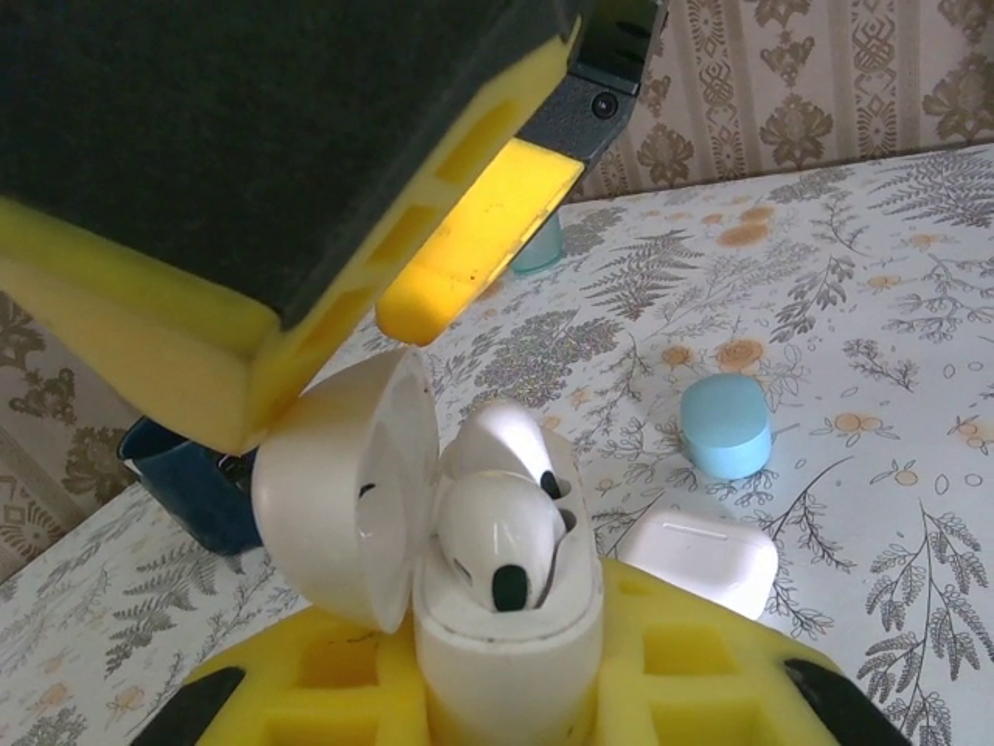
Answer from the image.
If the earbud located at (x=502, y=529) were pushed sideways until it fit snugly against the lid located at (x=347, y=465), which way would it travel in the photo, right or left? left
Does moving the lid to the image centre require decreasing its x-coordinate? no
